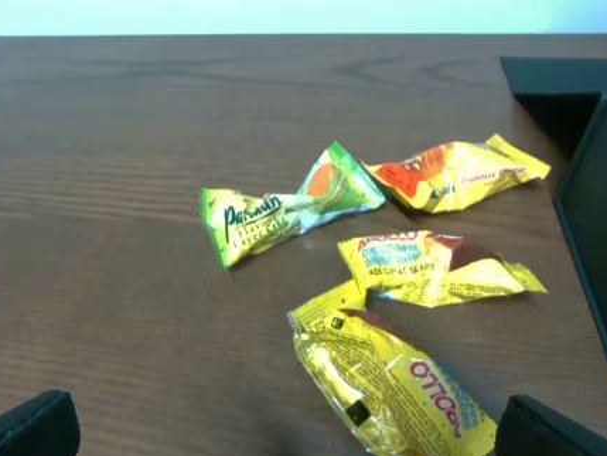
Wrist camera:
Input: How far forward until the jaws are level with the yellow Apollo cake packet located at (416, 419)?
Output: Close to 0.076 metres.
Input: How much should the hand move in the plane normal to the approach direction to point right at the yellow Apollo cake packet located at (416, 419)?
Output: Move 0.058 metres right and 0.079 metres down.
